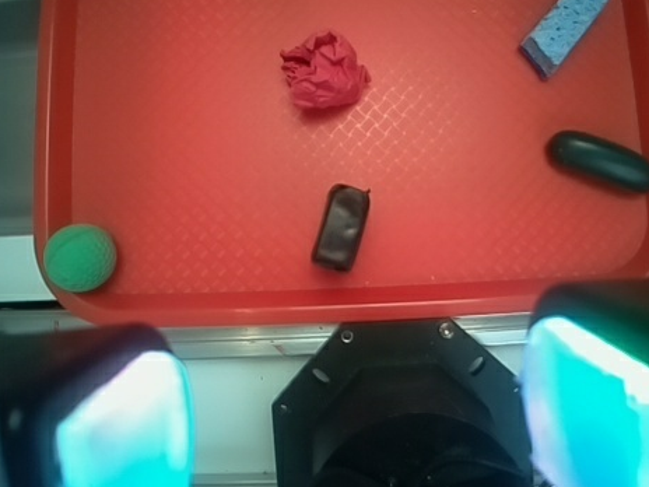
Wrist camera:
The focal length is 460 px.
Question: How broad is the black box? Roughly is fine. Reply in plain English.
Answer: My estimate is 23 mm.

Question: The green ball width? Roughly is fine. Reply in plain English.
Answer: roughly 39 mm

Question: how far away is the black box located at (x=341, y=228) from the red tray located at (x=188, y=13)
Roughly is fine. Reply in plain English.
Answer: The distance is about 182 mm.

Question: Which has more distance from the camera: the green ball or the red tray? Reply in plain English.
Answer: the red tray

